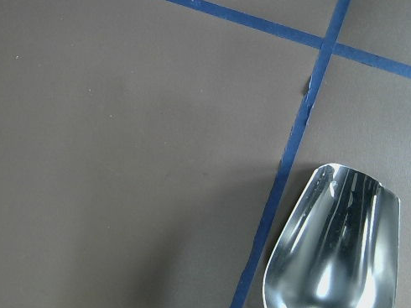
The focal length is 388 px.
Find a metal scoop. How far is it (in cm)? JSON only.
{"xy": [333, 262], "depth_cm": 31.2}
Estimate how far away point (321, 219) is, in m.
0.32
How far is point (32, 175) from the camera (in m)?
0.35
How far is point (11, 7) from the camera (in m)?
0.35
